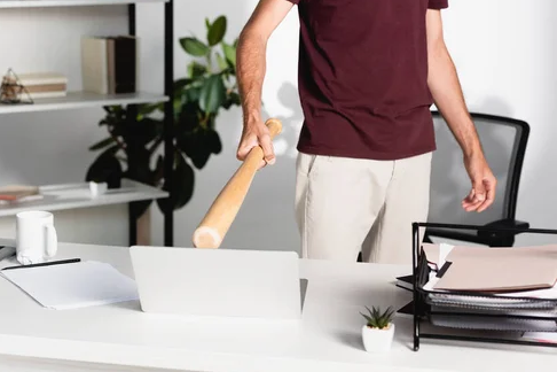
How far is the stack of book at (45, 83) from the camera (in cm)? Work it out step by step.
Edges: (20, 81), (67, 79)
Actual span ≈ 19.1 cm
Apparent span = √((67 − 20)² + (81 − 79)²) = 47 px
Focal length ≈ 1040 px
Depth = focal length × actual span ÷ apparent span = 1040 × 19.1 ÷ 47 = 422.6 cm
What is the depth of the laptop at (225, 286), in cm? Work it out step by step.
Edges: (134, 280), (300, 285)
Actual span ≈ 28.7 cm
Apparent span = √((300 − 134)² + (285 − 280)²) = 166 px
Depth = focal length × actual span ÷ apparent span = 1040 × 28.7 ÷ 166 = 179.8 cm
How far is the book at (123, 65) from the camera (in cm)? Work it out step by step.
Edges: (121, 35), (121, 94)
Actual span ≈ 24.0 cm
Apparent span = 94 − 35 = 59 px
Depth = focal length × actual span ÷ apparent span = 1040 × 24.0 ÷ 59 = 423.1 cm
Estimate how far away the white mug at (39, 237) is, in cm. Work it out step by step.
Edges: (36, 210), (36, 263)
Actual span ≈ 11.7 cm
Apparent span = 263 − 210 = 53 px
Depth = focal length × actual span ÷ apparent span = 1040 × 11.7 ÷ 53 = 229.6 cm
